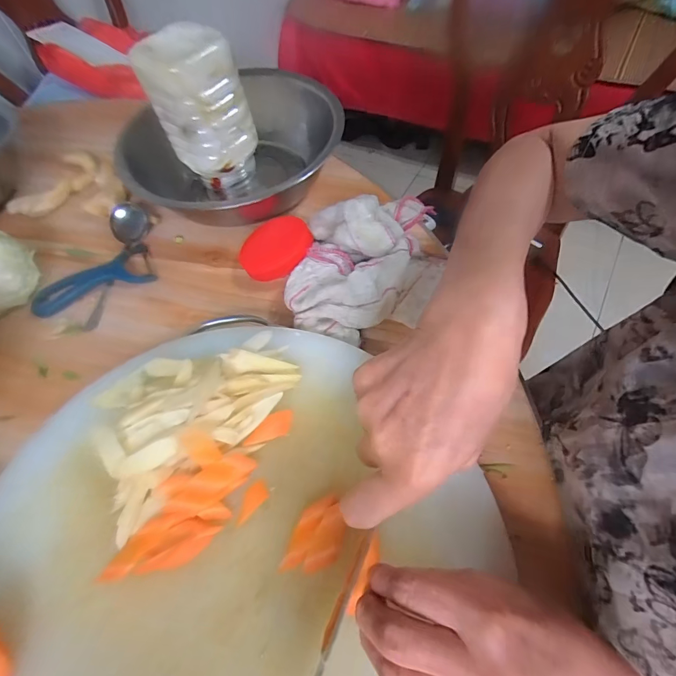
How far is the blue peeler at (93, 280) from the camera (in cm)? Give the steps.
Edge pixels: (32, 314), (151, 272)
Actual size ≈ 15.2 cm
Size in pixels = √((151 - 32)² + (314 - 272)²) = 126 px
Focal length ≈ 380 px
Distance from the camera = focal length · actual size / size in pixels = 380 · 15.2 / 126 = 45.8 cm
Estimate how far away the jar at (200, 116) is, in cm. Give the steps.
Edge pixels: (164, 26), (243, 182)
Actual size ≈ 21.7 cm
Size in pixels = √((243 - 164)² + (182 - 26)²) = 175 px
Distance from the camera = focal length · actual size / size in pixels = 380 · 21.7 / 175 = 47.1 cm
